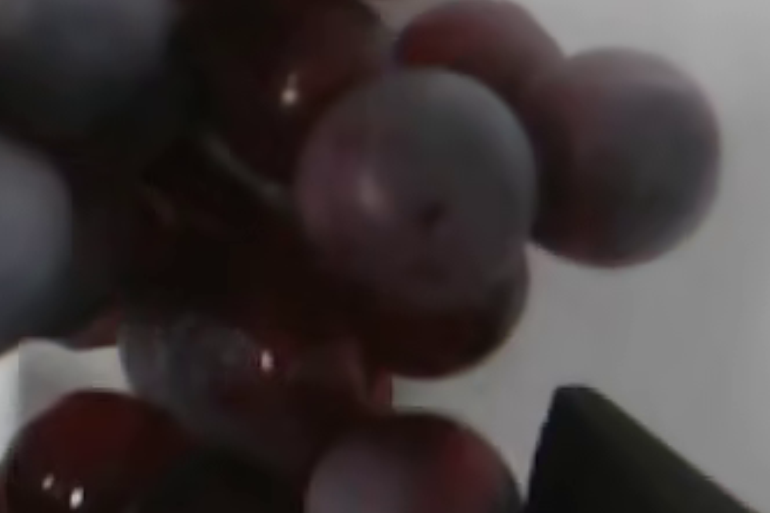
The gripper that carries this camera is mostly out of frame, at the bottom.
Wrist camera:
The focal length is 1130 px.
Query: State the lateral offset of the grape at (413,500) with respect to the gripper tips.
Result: Right: 1.2 cm.
